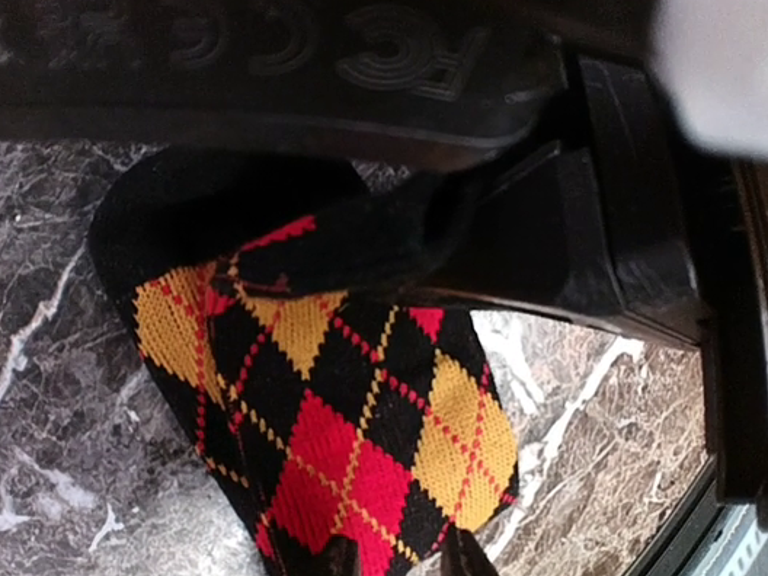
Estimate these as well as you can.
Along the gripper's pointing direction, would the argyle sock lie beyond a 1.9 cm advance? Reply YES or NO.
YES.
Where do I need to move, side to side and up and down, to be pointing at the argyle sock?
1.6 cm to the left and 0.7 cm up.
